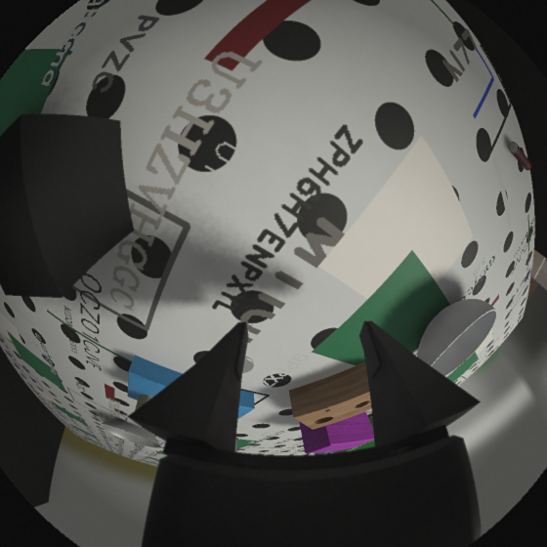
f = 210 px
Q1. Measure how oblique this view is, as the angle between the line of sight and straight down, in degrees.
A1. 32 degrees

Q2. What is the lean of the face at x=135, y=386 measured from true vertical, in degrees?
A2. 90 degrees

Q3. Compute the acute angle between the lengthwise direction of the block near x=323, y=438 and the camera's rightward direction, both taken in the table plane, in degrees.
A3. 37 degrees

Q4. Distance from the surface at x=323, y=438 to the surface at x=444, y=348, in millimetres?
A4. 162 mm

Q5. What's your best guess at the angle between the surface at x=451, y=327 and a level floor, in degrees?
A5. 80 degrees

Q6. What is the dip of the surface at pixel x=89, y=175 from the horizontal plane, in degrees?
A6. 90 degrees

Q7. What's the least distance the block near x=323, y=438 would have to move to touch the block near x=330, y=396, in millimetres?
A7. 16 mm

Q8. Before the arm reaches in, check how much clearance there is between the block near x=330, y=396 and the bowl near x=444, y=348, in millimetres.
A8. 33 mm

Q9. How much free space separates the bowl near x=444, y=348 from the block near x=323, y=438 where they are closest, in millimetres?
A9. 117 mm

